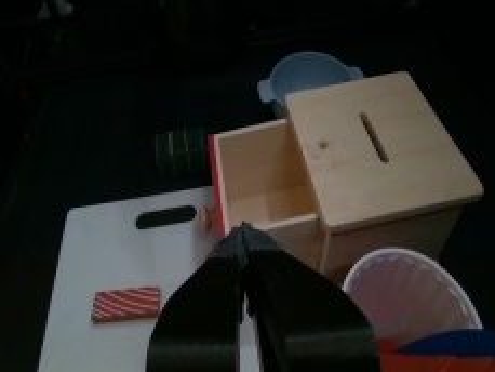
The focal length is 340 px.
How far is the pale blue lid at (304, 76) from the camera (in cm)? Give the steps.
Actual size ≈ 13.3 cm
Edge pixels: (259, 98), (337, 61)
Size in the image = √((337 − 259)² + (98 − 61)²) = 86 px
Distance from the camera = focal length × actual size / size in the image = 340 × 13.3 / 86 = 52.6 cm
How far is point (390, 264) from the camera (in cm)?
27.7
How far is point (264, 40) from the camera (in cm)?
63.8
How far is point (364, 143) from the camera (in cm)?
33.7
